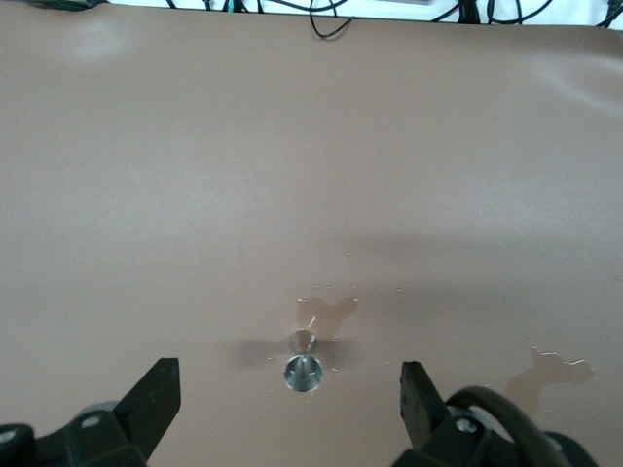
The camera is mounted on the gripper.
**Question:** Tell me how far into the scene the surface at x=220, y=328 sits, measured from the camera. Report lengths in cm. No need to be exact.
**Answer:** I'd estimate 57 centimetres.

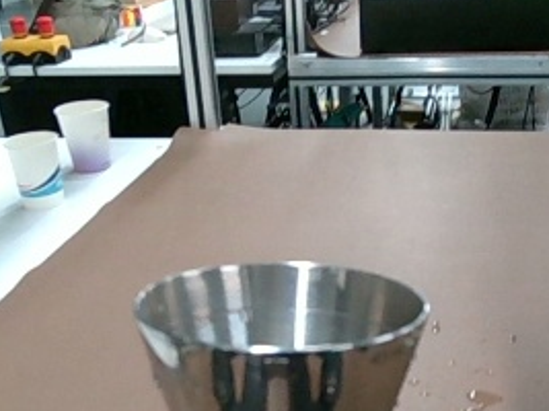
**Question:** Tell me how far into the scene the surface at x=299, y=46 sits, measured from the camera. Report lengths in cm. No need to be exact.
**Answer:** I'd estimate 186 centimetres.

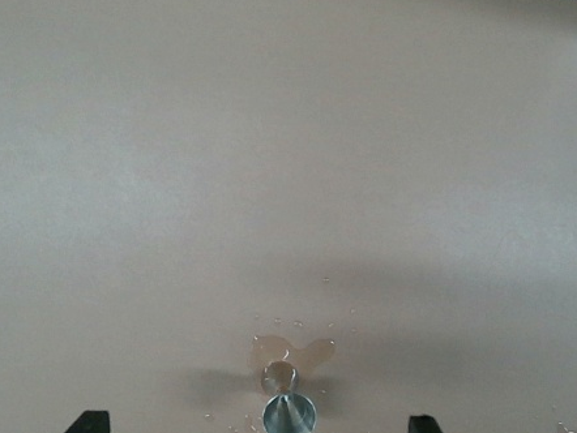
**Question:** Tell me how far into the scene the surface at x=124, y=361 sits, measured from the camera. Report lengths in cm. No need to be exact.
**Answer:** I'd estimate 54 centimetres.

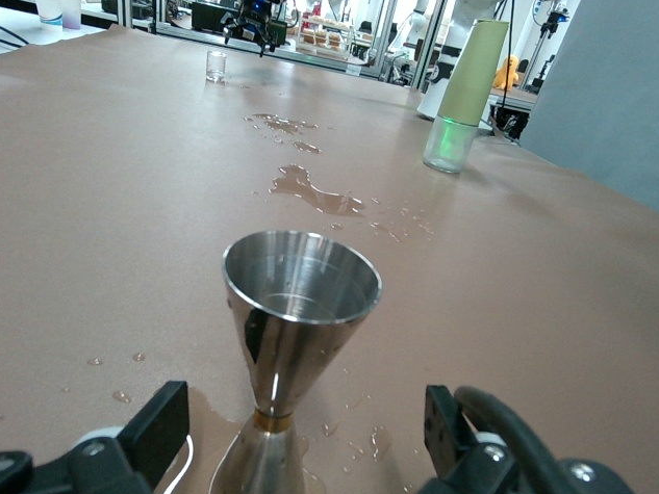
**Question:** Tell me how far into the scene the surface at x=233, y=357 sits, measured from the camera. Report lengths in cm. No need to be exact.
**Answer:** I'd estimate 24 centimetres.

